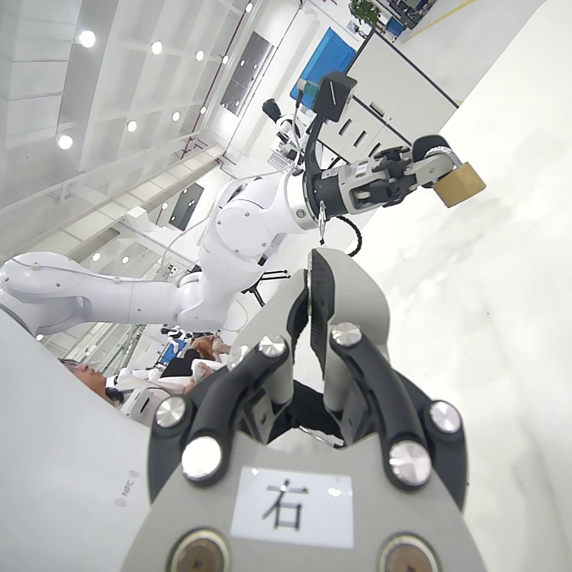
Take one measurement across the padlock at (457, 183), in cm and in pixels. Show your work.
Actual span ~ 3.2 cm
Edge pixels: (450, 172), (467, 198)
Span in the image = sqrt((467 - 450)**2 + (198 - 172)**2) = 31 px
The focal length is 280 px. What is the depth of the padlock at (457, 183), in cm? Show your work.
Depth = focal length * actual span / span in the image = 280 * 3.2 / 31 = 28.9 cm
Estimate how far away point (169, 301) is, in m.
0.501
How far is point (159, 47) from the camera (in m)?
3.870
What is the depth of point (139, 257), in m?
4.980
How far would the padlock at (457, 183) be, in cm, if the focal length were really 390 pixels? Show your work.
Depth = focal length * actual span / span in the image = 390 * 3.2 / 31 = 40.3 cm
